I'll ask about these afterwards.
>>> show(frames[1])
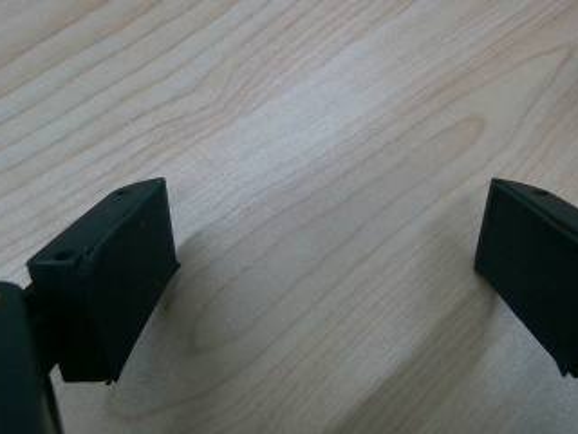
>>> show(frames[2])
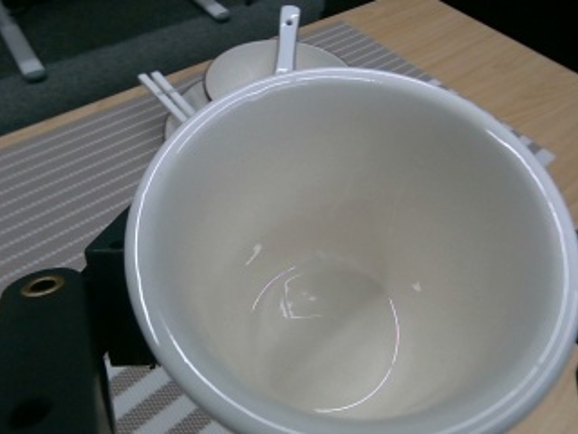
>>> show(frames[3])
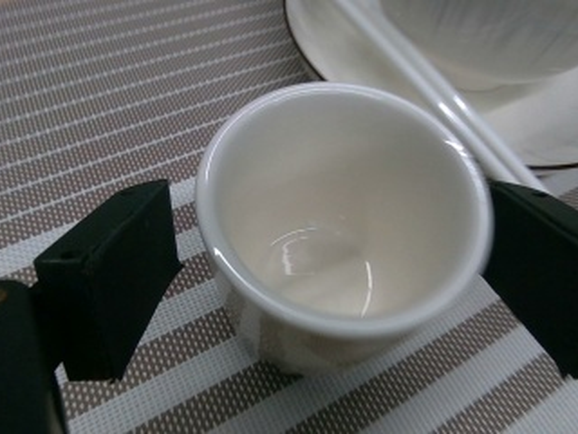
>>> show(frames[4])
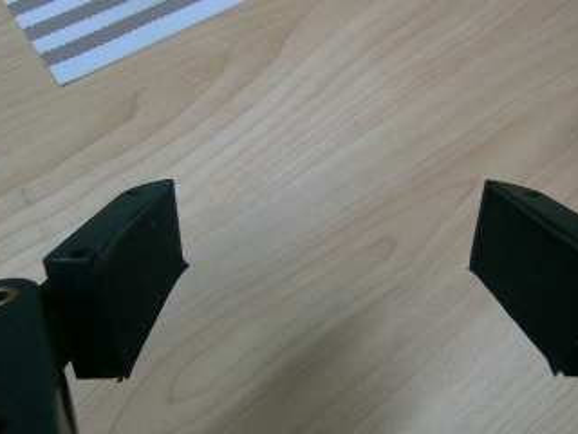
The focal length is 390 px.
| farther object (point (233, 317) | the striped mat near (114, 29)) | the striped mat near (114, 29) |
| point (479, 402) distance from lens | 13.8 centimetres |
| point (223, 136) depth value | 18.4 centimetres |
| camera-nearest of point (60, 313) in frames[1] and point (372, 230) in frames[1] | point (60, 313) in frames[1] |
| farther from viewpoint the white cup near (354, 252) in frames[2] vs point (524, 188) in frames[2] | the white cup near (354, 252) in frames[2] |
